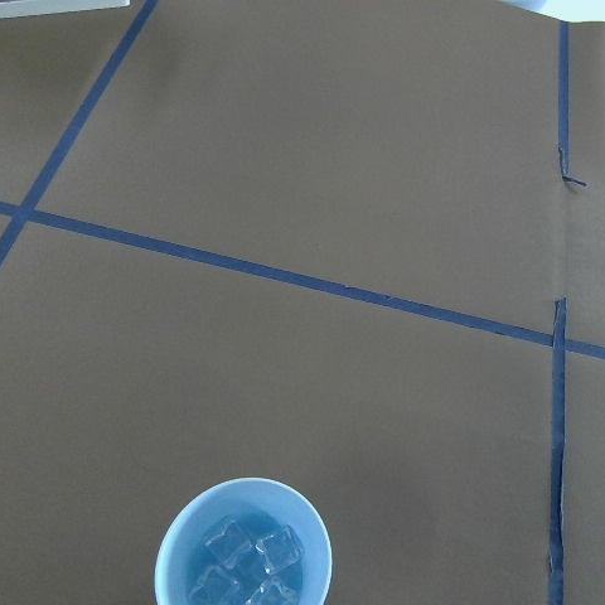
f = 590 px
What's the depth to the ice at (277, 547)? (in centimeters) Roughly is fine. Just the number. 31
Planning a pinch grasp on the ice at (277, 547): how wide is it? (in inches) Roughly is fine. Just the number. 1
